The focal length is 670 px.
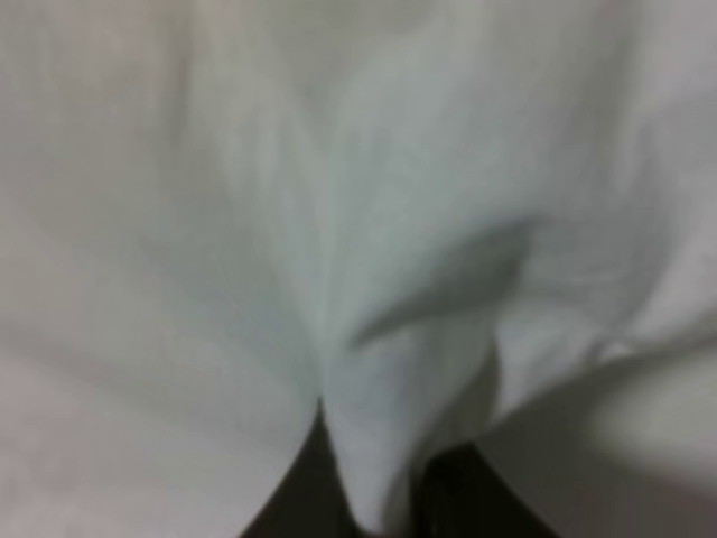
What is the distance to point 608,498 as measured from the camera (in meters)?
0.122

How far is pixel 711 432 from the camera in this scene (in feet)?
0.325

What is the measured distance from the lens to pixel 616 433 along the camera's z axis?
0.385 feet
